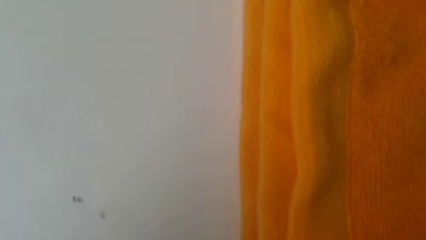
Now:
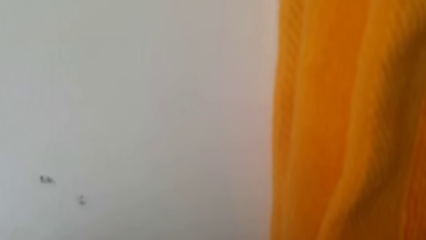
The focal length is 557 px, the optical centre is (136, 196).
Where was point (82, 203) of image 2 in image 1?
[103, 217]
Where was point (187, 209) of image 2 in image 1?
[176, 224]
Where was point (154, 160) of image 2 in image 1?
[152, 189]
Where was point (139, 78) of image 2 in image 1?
[142, 132]
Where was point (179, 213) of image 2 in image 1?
[170, 227]
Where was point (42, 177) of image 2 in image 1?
[73, 200]
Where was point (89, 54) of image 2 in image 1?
[108, 115]
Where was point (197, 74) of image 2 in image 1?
[183, 130]
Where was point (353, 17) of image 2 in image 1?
[281, 94]
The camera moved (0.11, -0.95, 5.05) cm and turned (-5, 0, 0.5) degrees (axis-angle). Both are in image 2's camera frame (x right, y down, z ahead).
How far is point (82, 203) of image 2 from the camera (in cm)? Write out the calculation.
Same point in image 1: (103, 217)
Lens distortion: small
Corrected for the turn = (103, 217) rotated by (5, 0, -0.5) degrees = (103, 169)
Parallax in y = 169 - 203 = -34 px
Pixels from centre = 169 - 196 = -27 px
Depth = (focal length * move down - pixels from centre * move ahead) / parallax = (557 * (-0.95) - (-27) * 5.05) / (-34) = (-529.15 - (-136.35)) / (-34) = -392.8 / (-34) = 11.6 cm
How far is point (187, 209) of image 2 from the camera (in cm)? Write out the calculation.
Same point in image 1: (176, 224)
Lens distortion: small
Corrected for the turn = (176, 224) rotated by (5, 0, -0.5) degrees = (176, 175)
Parallax in y = 175 - 209 = -34 px
Pixels from centre = 175 - 196 = -21 px
Depth = (focal length * move down - pixels from centre * move ahead) / parallax = (557 * (-0.95) - (-21) * 5.05) / (-34) = (-529.15 - (-106.05)) / (-34) = -423.1 / (-34) = 12.4 cm
